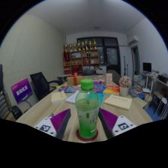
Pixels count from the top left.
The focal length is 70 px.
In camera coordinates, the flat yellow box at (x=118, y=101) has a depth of 39.3 centimetres.
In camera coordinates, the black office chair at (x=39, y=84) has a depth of 128.3 centimetres.
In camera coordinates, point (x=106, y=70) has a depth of 326.8 centimetres.
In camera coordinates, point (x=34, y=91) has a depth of 120.1 centimetres.
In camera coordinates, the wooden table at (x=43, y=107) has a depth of 38.2 centimetres.
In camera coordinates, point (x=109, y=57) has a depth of 310.4 centimetres.
